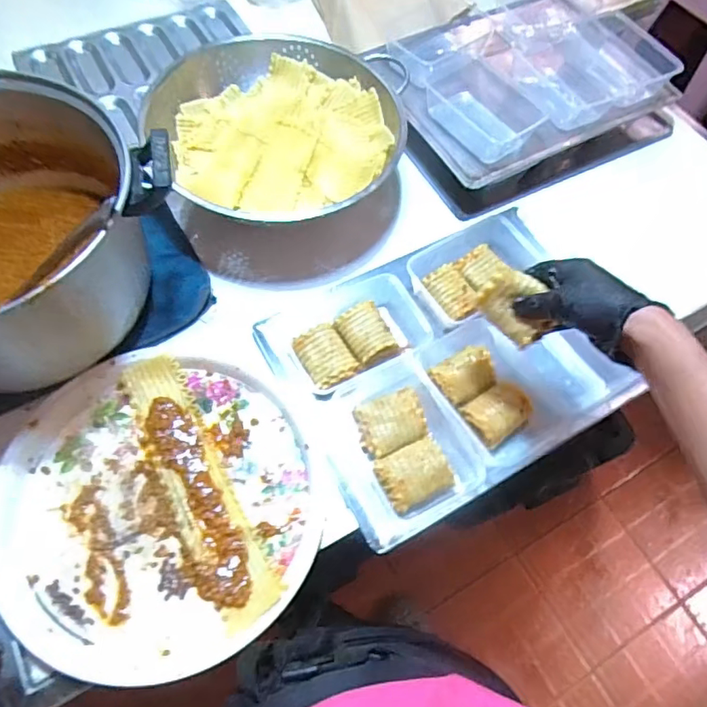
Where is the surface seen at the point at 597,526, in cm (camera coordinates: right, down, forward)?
(67.2, 47.6, 147.3)

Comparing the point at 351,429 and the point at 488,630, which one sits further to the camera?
the point at 488,630

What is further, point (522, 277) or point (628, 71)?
point (628, 71)

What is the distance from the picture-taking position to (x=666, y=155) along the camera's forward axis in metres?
1.15

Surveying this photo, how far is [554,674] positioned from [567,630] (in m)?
0.13

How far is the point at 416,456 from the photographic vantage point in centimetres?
61.3

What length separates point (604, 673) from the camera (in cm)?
131.9

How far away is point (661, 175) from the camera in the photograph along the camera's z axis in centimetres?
117.7

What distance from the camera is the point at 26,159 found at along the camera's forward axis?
694 mm

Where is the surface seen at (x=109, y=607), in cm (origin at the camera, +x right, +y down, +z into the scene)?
(-25.1, 26.1, 55.0)

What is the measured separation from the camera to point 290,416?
0.65 metres

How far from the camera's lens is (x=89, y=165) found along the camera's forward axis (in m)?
0.67

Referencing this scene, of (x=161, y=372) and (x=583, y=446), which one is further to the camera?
(x=583, y=446)

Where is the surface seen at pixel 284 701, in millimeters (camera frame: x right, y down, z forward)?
(-49, 248, 382)

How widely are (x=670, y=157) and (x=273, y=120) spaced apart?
2.883 feet

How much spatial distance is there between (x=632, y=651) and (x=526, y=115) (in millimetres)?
1302

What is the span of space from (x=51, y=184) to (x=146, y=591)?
1.808ft

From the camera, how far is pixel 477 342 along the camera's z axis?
698 millimetres

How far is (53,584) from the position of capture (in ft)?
1.83

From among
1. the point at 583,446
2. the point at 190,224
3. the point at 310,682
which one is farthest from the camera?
the point at 583,446

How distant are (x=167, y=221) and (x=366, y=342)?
35.1 cm

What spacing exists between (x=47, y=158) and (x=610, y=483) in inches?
59.42

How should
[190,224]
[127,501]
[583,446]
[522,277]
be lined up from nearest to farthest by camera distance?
[522,277], [127,501], [190,224], [583,446]
